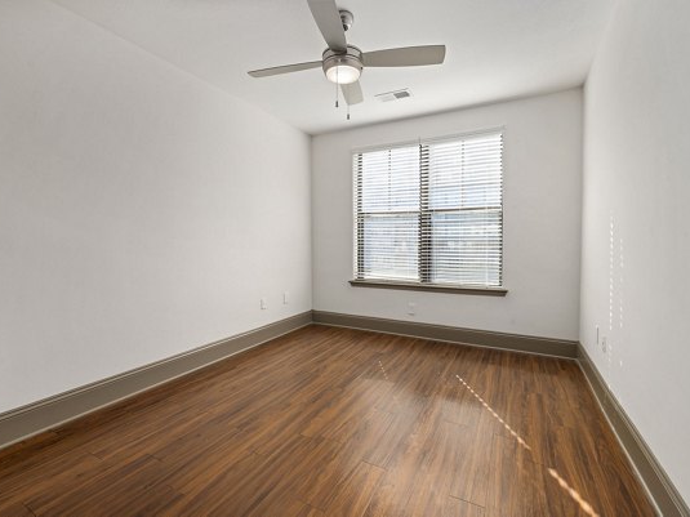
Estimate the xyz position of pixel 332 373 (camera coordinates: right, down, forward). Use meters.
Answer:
(-0.12, 1.04, 2.93)

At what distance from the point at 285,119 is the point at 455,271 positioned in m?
2.75

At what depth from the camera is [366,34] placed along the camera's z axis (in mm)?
2307

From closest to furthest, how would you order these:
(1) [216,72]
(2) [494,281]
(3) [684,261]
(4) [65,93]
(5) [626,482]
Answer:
(3) [684,261] < (5) [626,482] < (4) [65,93] < (1) [216,72] < (2) [494,281]

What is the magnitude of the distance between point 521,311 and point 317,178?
3.06 metres

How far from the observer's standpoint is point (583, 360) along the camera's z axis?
9.60 ft

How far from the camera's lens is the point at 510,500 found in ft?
4.81

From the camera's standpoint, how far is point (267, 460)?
1763 millimetres

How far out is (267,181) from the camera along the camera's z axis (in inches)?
151

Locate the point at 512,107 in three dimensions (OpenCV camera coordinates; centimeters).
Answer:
(178, -160, 343)

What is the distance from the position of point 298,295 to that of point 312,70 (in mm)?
2708

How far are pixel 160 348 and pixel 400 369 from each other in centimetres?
210

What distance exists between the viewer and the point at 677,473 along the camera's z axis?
4.20ft

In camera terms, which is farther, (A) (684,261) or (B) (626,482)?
(B) (626,482)

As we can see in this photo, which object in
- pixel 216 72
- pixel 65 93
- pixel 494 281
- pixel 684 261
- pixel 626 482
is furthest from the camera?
pixel 494 281

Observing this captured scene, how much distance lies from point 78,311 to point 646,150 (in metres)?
3.44

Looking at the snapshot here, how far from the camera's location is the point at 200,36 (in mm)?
2357

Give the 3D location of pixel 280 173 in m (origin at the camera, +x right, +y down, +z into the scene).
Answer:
(-0.80, -1.06, 4.05)

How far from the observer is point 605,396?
222cm

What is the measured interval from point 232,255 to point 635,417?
131 inches

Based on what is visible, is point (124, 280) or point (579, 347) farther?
point (579, 347)

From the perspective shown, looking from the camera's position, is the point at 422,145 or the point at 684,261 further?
the point at 422,145

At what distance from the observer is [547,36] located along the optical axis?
2.37 m
